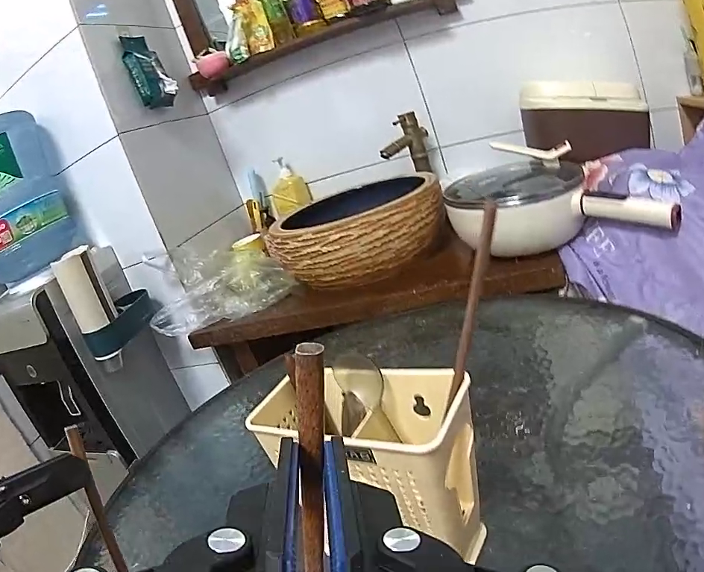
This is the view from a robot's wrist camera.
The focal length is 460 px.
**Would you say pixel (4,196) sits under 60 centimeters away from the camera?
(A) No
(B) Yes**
A

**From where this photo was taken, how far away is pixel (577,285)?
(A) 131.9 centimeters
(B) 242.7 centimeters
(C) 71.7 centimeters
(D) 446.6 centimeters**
C

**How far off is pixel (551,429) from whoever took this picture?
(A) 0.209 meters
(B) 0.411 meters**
B

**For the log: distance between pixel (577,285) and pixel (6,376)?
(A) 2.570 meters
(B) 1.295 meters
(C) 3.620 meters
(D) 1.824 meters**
B

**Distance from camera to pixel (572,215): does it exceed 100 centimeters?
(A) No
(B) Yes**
A

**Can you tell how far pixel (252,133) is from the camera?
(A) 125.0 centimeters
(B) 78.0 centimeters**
A

